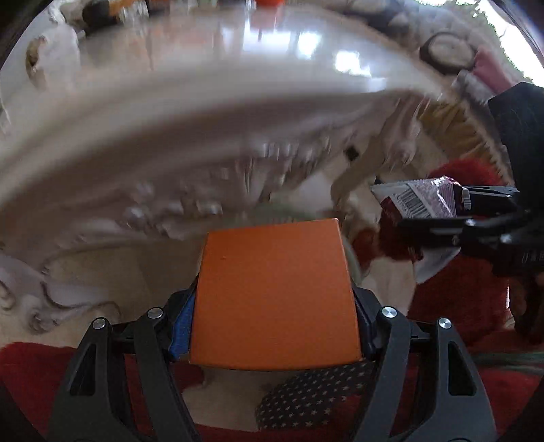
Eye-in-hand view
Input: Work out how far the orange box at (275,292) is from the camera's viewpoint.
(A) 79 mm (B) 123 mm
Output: A
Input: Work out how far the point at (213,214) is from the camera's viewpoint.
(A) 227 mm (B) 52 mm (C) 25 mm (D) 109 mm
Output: A
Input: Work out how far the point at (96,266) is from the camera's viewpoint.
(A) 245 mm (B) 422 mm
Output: B
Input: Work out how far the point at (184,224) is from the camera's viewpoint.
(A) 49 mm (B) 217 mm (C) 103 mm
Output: B
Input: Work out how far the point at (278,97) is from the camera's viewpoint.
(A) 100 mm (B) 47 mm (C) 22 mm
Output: A
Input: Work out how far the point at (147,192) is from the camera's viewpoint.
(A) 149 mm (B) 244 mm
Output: A
